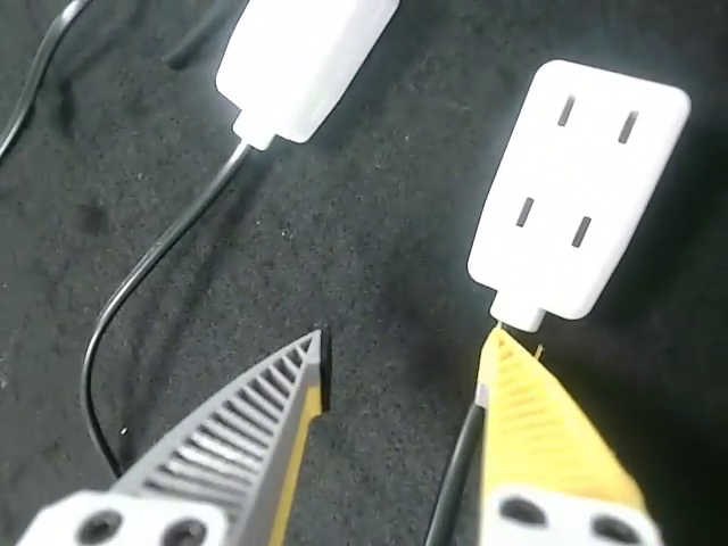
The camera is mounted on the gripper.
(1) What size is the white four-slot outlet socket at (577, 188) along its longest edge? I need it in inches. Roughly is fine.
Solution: ~2 inches
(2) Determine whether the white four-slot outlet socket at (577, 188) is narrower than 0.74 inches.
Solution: No
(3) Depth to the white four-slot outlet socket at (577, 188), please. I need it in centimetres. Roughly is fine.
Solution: ~11 centimetres
